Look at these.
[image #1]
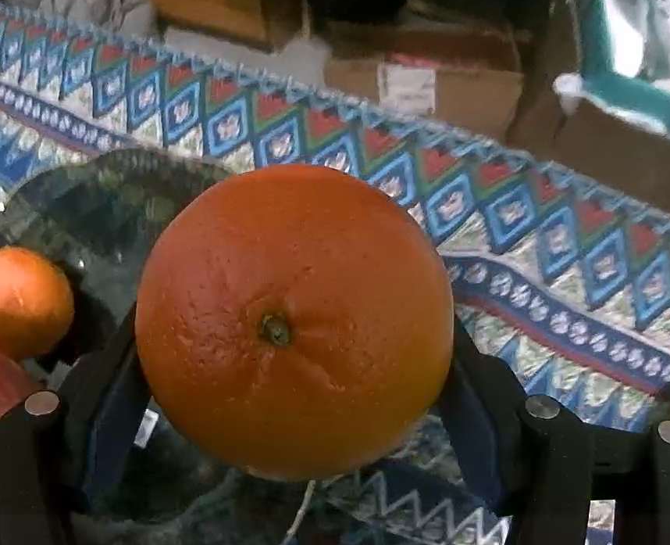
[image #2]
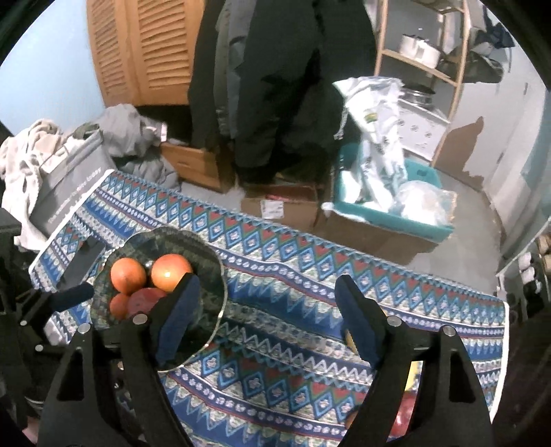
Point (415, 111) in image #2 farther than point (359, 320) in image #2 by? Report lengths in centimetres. 39.3
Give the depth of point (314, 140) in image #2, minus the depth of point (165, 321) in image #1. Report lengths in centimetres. 47.5
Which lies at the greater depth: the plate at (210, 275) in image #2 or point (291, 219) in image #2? point (291, 219) in image #2
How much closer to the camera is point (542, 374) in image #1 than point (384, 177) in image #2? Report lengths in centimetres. 25.8
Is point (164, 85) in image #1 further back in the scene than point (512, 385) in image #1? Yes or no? yes
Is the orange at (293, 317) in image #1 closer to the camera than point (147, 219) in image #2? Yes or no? yes
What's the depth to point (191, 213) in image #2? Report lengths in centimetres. 40.0
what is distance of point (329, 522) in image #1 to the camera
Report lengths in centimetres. 19.5
